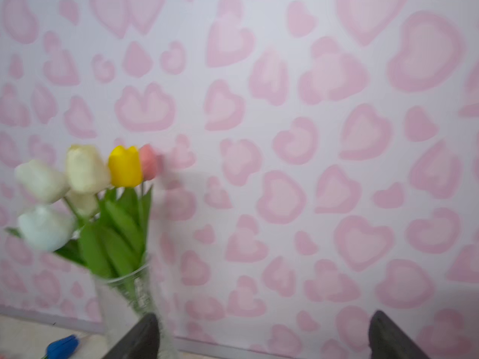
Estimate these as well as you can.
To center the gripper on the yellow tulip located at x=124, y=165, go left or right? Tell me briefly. Left.
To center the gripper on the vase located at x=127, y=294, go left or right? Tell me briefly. Left.
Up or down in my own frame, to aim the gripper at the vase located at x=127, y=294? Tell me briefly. It's down in the gripper's frame.
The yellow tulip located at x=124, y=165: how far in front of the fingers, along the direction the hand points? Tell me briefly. Roughly 18 cm ahead of the tips.
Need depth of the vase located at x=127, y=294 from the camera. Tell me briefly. Close to 29 cm.
